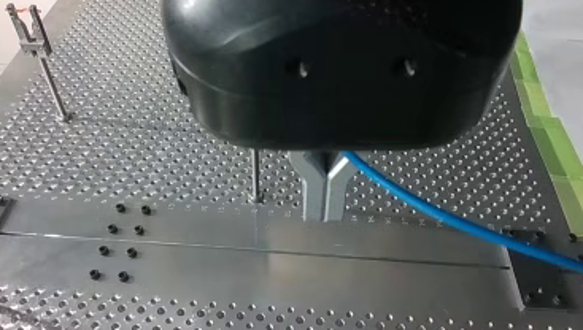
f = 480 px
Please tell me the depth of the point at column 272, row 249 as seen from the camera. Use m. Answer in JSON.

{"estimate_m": 0.54}

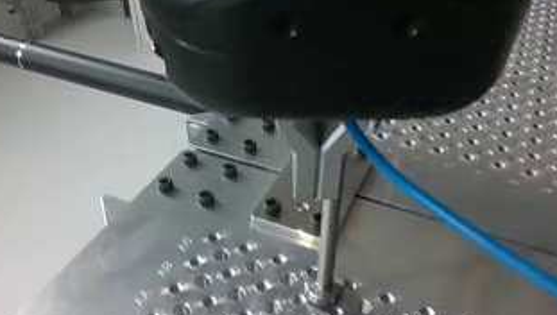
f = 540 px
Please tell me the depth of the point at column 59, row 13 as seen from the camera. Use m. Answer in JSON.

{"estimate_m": 2.18}

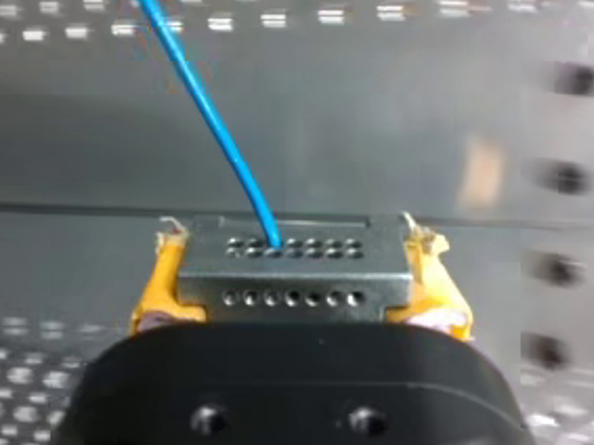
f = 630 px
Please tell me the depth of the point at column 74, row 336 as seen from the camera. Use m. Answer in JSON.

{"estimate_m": 0.28}

